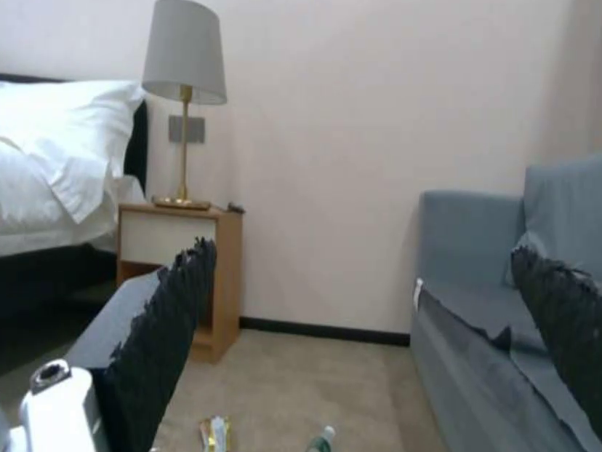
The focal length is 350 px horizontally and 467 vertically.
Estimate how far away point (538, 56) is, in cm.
161.1
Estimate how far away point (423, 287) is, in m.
1.321
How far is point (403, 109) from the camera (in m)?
1.668
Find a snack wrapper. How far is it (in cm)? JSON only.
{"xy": [215, 447], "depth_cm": 90.6}
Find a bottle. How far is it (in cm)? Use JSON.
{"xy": [318, 450], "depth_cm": 87.1}
